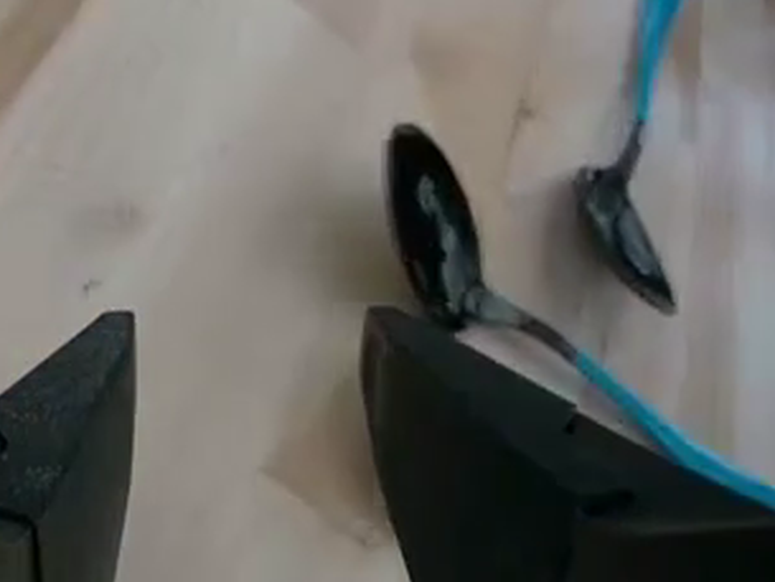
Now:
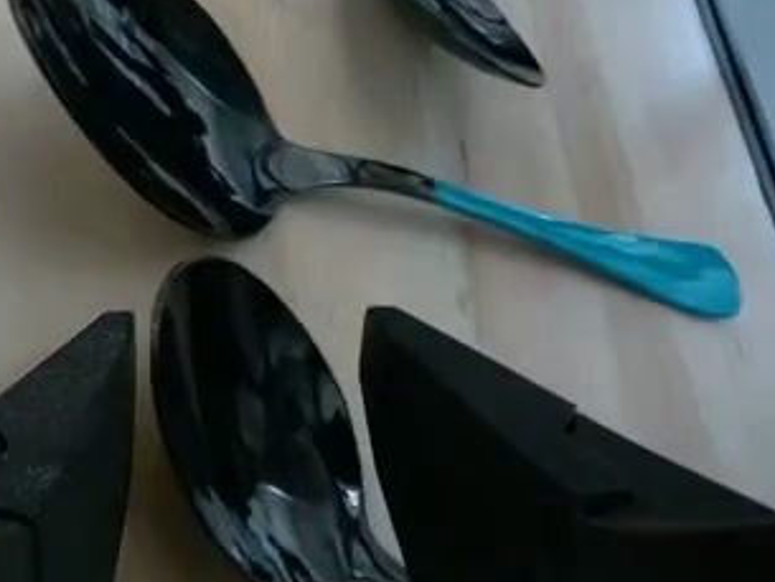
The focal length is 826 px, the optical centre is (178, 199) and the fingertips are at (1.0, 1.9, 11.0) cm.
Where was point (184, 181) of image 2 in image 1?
[428, 284]
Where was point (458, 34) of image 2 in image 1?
[621, 262]
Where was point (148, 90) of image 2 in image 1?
[430, 226]
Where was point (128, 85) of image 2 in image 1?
[422, 220]
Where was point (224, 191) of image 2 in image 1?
[444, 299]
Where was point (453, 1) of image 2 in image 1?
[625, 241]
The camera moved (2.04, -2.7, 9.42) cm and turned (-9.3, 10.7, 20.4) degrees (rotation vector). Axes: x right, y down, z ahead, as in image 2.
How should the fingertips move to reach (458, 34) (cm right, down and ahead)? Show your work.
In image 1: (621, 262)
Lens distortion: too large to triangulate
Depth by eye ≈ 16.4 cm
Right of the camera = (x − centre x) × depth / focal length = (458 − 178) × 16.4 / 826 = 5.6 cm
Down from the camera = (y − centre y) × depth / focal length = (34 − 199) × 16.4 / 826 = -3.3 cm
From the fingertips = (right, down, depth) − fingertips = (5.6, -3.3, 16.4) − (1.0, 1.9, 11.0) = (4.6, -5.2, 5.4) cm
Would closing now pinch that exact spot? no
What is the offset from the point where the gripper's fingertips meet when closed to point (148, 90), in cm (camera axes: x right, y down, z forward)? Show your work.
In image 1: (430, 226)
Lens distortion: small
Without the rotation = (430, 226) rotated by (9.3, -10.7, -20.4) degrees = (244, 34)
Disparity in x = 244 − 148 = 96 px
Pixels from centre = 244 − 178 = 66 px
Depth = (focal length × move right − pixels from centre × move ahead) / disparity = (826 × 2.04 − 66 × 9.42) / 96 = (1685.04 − 621.72) / 96 = 1063.32 / 96 = 11.1 cm
Right of the camera = (x − centre x) × depth / focal length = (148 − 178) × 11.1 / 826 = -0.4 cm
Down from the camera = (y − centre y) × depth / focal length = (90 − 199) × 11.1 / 826 = -1.5 cm
From the fingertips = (right, down, depth) − fingertips = (-0.4, -1.5, 11.1) − (1.0, 1.9, 11.0) = (-1.4, -3.4, 0.1) cm
Would closing now pinch that exact spot? no
